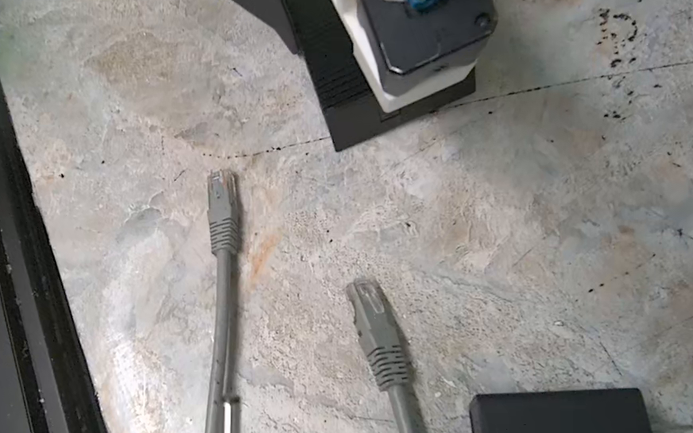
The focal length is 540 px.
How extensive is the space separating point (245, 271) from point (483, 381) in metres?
0.107

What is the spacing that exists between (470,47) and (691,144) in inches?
5.15

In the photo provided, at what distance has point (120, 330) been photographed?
0.781ft

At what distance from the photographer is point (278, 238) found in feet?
0.826

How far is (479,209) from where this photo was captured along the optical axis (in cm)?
24.9

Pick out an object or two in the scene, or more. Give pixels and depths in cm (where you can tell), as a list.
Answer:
- plug [222,206]: 25.2 cm
- grey cable [222,369]

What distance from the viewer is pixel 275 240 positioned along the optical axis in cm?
25.2

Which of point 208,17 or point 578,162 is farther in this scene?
point 208,17

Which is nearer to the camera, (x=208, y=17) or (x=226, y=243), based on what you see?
(x=226, y=243)

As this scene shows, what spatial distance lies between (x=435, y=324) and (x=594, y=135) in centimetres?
10.3

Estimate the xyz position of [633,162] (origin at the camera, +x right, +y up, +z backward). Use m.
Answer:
(0.112, 0.019, -0.253)

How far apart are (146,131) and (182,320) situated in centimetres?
10.9

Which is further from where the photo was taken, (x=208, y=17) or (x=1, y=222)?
(x=208, y=17)

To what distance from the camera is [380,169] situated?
0.262 meters

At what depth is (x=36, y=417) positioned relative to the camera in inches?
8.81

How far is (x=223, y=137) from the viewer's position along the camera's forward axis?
28.0 centimetres

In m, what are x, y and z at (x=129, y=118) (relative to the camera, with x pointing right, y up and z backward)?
(-0.124, 0.053, -0.293)

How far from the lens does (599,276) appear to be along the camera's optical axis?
233mm
